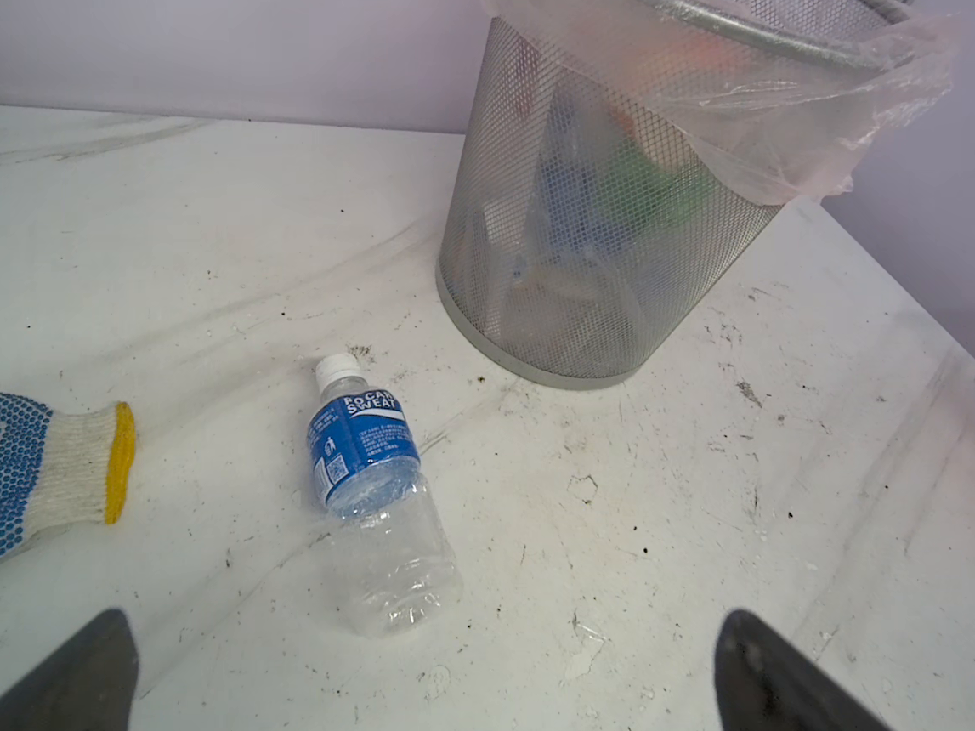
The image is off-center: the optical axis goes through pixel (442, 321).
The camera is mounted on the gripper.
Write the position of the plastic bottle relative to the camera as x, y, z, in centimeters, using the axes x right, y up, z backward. [-2.8, -9.4, -32.3]
